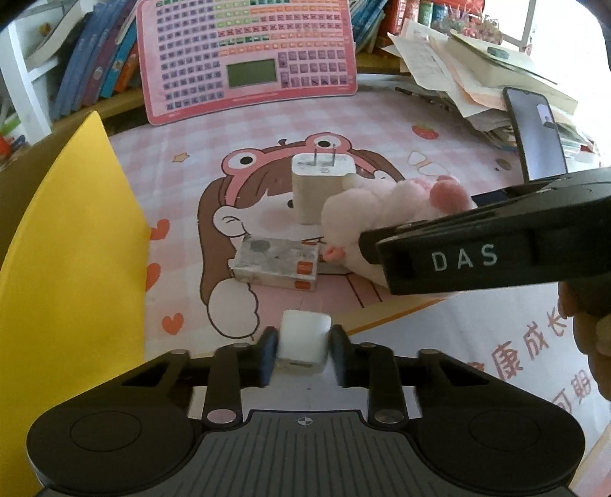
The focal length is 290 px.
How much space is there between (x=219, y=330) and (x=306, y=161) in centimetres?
12.8

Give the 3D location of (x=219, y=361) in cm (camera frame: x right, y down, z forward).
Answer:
(-2.9, 3.2, 8.7)

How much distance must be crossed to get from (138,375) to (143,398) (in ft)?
0.06

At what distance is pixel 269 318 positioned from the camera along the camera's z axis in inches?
6.99

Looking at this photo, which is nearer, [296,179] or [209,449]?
[209,449]

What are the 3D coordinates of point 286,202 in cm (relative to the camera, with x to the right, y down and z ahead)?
(-1.7, -5.2, 23.9)

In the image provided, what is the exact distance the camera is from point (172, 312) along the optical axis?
178 millimetres

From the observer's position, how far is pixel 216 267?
20.0 centimetres

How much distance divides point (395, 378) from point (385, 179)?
22.3 centimetres

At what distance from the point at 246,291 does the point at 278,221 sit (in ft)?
0.22

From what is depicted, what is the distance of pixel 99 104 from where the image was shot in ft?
1.11

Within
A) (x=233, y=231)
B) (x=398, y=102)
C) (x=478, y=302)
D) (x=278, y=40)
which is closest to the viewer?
(x=478, y=302)

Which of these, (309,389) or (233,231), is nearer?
(309,389)

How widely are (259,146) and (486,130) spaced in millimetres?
302

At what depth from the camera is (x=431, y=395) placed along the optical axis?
70mm

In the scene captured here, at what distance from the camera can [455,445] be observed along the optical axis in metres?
0.04

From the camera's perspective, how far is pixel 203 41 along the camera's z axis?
0.29 metres

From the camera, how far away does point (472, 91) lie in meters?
0.26

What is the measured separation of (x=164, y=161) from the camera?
0.28 metres

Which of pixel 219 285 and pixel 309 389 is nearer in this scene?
pixel 309 389

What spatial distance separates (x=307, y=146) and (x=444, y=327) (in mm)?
225

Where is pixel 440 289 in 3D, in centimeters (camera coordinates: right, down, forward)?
(4.6, 0.9, 8.9)

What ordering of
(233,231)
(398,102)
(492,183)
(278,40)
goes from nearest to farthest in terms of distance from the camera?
(233,231), (492,183), (278,40), (398,102)
